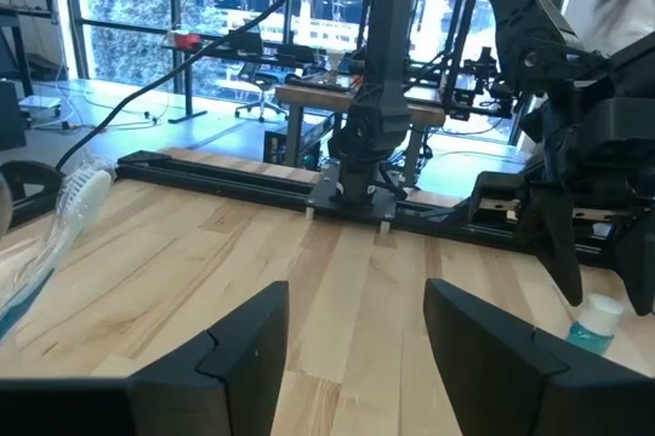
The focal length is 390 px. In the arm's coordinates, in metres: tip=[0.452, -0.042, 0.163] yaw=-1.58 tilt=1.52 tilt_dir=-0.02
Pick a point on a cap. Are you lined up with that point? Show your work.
Cap: at (602, 309)
Going straight down, the gripper lands: below the picture
Gap right in the picture ~ 0.192 m
Gap up in the picture ~ 0.131 m
Picture right, in the arm's axes = (cos(yaw), sin(yaw)) = (cos(-1.58), sin(-1.58)) = (-0.009, -1.000)
Picture up, in the arm's axes = (-sin(yaw), cos(yaw)) = (1.000, -0.009)
Move = gap right * picture right + gap up * picture up = 0.192 * (-0.009, -1.000) + 0.131 * (1.000, -0.009) = (0.129, -0.193) m
New position = tip + move = (0.452, -0.042) + (0.129, -0.193) = (0.581, -0.235) m
Distance to move = sqrt(0.129**2 + (-0.193)**2) = 0.232 m
Lined up (within 0.02 m)? 0.232 >= 0.02, so no
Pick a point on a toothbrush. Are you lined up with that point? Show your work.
Toothbrush: at (89, 182)
Going straight down, the gripper lands: below the picture
Gap right in the picture ~ -0.127 m
Gap up in the picture ~ 0.093 m
Picture right, in the arm's axes = (cos(yaw), sin(yaw)) = (cos(-1.58), sin(-1.58)) = (-0.009, -1.000)
Picture up, in the arm's axes = (-sin(yaw), cos(yaw)) = (1.000, -0.009)
Move = gap right * picture right + gap up * picture up = -0.127 * (-0.009, -1.000) + 0.093 * (1.000, -0.009) = (0.094, 0.126) m
New position = tip + move = (0.452, -0.042) + (0.094, 0.126) = (0.546, 0.084) m
Distance to move = sqrt(0.094**2 + 0.126**2) = 0.157 m
Lined up (within 0.02 m)? 0.157 >= 0.02, so no
